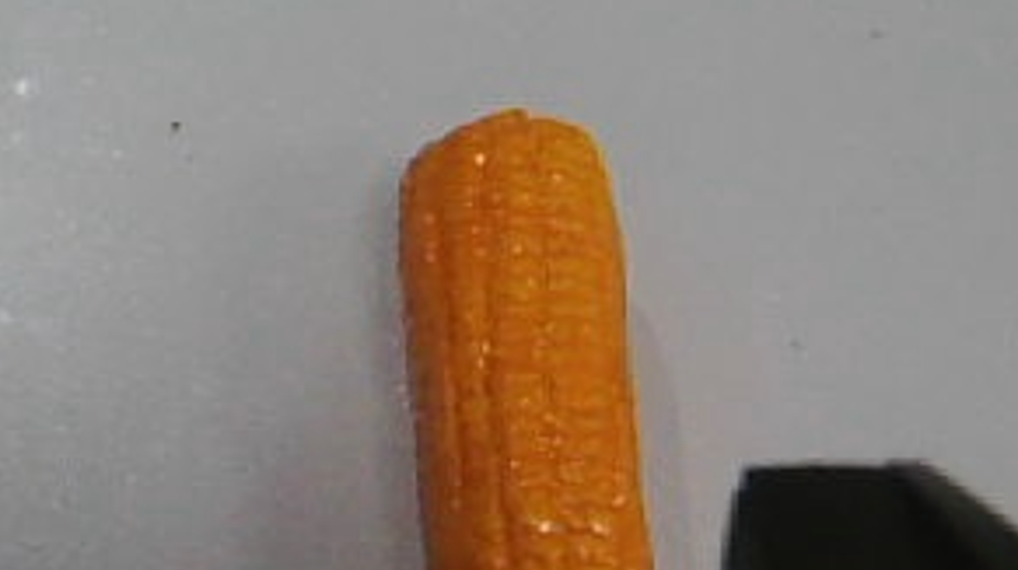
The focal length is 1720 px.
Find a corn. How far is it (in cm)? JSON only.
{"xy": [509, 239], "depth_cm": 32.1}
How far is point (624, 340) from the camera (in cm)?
31.8
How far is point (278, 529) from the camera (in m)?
0.336
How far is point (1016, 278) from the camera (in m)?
0.362
